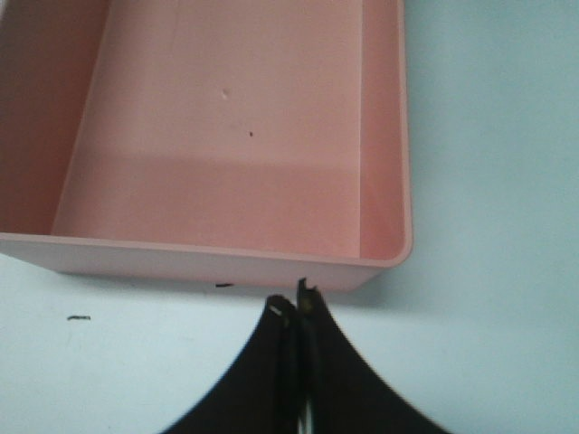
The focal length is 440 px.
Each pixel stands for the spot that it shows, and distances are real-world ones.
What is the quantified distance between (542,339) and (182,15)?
0.375 metres

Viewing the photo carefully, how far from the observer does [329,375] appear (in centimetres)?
7.6

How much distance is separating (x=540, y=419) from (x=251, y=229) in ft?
0.736

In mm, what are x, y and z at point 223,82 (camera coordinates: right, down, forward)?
(-52, -102, 367)

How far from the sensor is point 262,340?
0.291 ft

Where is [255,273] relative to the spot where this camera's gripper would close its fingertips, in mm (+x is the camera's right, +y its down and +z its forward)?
(-21, 7, 143)

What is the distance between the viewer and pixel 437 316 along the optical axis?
306mm

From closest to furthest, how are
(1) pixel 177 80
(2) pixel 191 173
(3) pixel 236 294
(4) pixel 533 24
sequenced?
1. (3) pixel 236 294
2. (2) pixel 191 173
3. (1) pixel 177 80
4. (4) pixel 533 24

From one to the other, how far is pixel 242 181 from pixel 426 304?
15.9 centimetres

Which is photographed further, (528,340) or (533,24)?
(533,24)

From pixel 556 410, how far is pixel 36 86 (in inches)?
15.61

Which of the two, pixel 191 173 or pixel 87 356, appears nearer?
pixel 87 356

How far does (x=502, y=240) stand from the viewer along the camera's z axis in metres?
0.327

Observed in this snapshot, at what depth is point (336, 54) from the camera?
377 mm

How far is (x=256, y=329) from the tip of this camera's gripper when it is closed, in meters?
0.025

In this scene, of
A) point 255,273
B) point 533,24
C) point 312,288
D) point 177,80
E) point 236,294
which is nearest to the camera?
point 255,273

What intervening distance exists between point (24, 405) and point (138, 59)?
26.8cm

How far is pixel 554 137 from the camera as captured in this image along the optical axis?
1.173ft

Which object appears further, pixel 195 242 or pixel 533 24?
pixel 533 24

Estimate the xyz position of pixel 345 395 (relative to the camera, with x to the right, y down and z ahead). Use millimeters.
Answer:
(9, 30, 70)

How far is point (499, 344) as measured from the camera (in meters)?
0.300

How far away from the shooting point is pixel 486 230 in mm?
330

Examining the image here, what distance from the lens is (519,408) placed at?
28.6cm

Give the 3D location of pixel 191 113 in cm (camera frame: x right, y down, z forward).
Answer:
(-7.6, -7.4, 35.6)

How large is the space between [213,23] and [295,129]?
0.125 metres

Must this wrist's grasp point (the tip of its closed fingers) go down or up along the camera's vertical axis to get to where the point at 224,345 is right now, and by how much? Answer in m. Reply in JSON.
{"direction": "down", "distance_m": 0.061}

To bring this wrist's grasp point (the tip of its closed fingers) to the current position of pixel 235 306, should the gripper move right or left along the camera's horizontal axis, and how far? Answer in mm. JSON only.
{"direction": "left", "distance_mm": 38}
